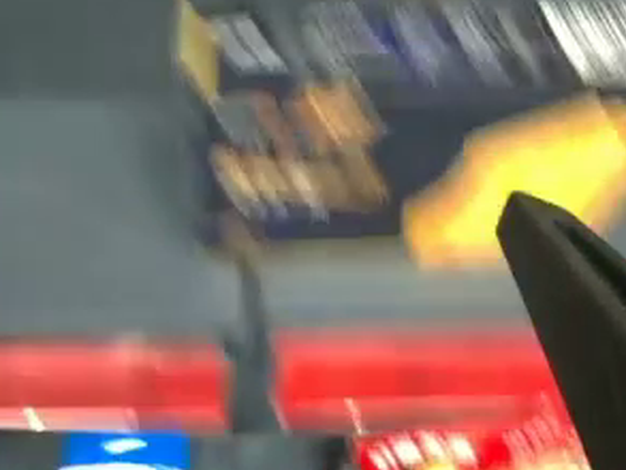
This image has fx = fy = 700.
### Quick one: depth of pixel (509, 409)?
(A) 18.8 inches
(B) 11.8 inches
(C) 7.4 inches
(B) 11.8 inches

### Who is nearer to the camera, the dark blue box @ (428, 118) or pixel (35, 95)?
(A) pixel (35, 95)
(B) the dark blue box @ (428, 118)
(B) the dark blue box @ (428, 118)

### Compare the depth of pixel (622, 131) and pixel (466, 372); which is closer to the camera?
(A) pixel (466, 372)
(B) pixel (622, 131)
(B) pixel (622, 131)

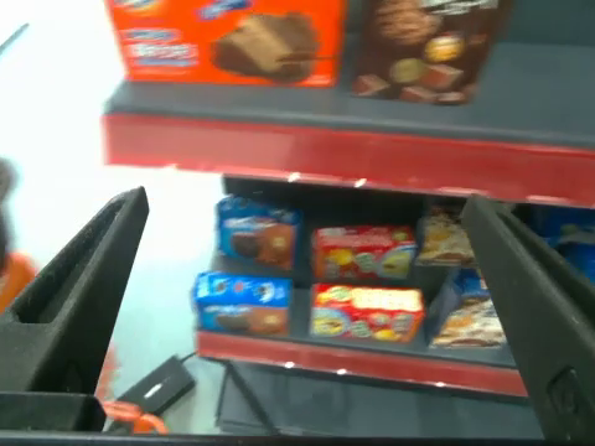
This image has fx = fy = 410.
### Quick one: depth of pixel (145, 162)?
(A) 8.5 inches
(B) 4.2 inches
(A) 8.5 inches

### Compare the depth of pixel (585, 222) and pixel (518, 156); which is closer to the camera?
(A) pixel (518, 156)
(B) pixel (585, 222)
(A) pixel (518, 156)

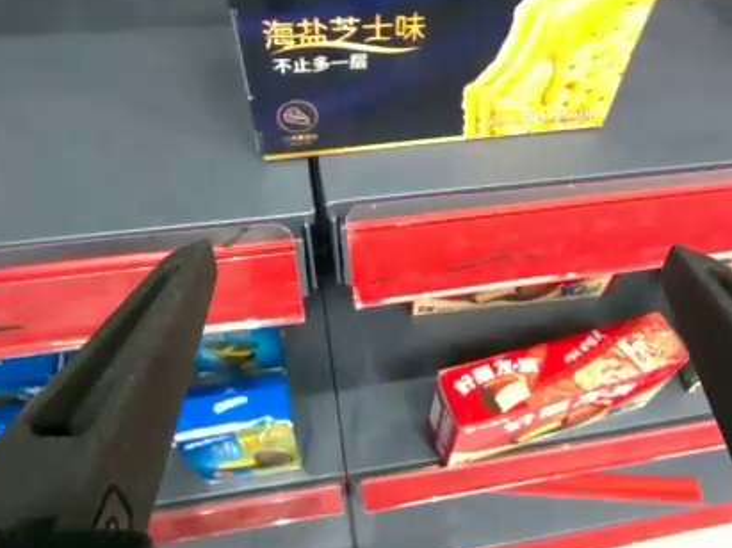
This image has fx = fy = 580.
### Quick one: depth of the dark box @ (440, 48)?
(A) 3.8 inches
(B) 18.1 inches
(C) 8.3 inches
(C) 8.3 inches

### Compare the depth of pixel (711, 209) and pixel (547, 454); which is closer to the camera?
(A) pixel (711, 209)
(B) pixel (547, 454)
(A) pixel (711, 209)

